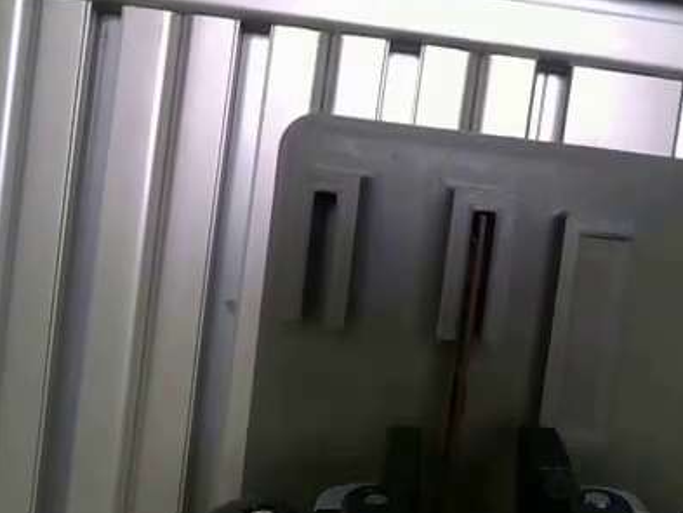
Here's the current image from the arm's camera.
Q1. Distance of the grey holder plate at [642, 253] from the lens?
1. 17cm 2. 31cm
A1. 1

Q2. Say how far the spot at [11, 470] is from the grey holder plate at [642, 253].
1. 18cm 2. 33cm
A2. 1

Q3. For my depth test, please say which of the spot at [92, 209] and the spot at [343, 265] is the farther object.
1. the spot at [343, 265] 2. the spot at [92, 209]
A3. 2

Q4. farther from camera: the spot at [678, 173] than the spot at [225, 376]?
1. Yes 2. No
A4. 2

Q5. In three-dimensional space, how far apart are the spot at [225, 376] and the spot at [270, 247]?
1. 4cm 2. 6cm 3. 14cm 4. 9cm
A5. 1

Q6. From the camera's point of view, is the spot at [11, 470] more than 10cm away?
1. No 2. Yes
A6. 2

